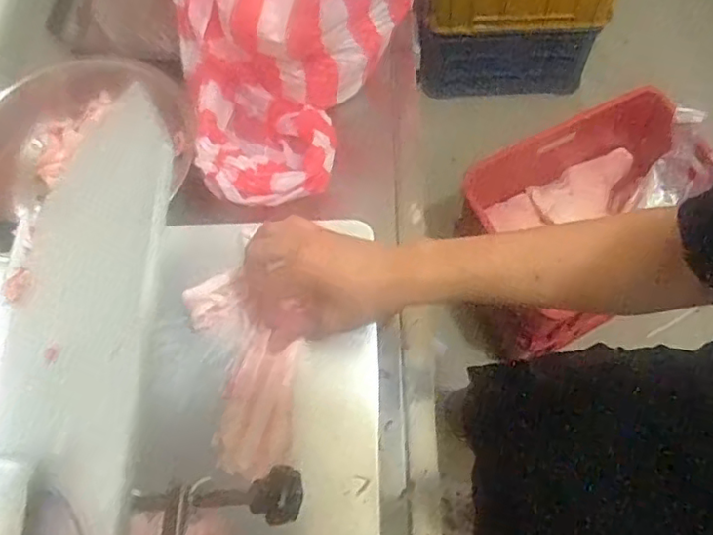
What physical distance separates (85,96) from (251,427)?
611 millimetres

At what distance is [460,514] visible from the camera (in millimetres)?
1417

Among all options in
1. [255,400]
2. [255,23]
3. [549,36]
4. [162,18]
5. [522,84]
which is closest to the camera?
[255,400]

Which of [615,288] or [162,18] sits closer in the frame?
[615,288]

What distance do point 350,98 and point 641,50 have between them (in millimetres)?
1168

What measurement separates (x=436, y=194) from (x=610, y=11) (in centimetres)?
68.0

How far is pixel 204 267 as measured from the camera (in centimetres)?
64.7

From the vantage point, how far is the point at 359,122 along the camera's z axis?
974 mm

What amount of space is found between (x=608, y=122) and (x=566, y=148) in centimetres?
11.6

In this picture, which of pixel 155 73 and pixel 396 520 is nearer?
pixel 396 520

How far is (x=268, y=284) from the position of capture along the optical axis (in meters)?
0.556

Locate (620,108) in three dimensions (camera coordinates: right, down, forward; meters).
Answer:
(0.589, -0.353, 1.273)

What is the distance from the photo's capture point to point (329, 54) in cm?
82.3

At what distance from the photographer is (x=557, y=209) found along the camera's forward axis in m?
1.379

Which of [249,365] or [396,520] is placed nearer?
[249,365]

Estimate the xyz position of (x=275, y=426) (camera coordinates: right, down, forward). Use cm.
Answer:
(-6.8, 13.9, 57.3)

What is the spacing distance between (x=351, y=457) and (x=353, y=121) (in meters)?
0.562

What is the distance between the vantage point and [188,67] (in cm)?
88.2

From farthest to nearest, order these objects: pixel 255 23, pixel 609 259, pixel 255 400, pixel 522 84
pixel 522 84
pixel 255 23
pixel 255 400
pixel 609 259

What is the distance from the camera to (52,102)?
36.49 inches

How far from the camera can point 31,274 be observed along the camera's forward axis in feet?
1.789

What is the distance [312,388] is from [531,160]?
101.0cm

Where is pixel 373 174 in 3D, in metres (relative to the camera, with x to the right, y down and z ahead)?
(0.032, -0.162, 1.054)
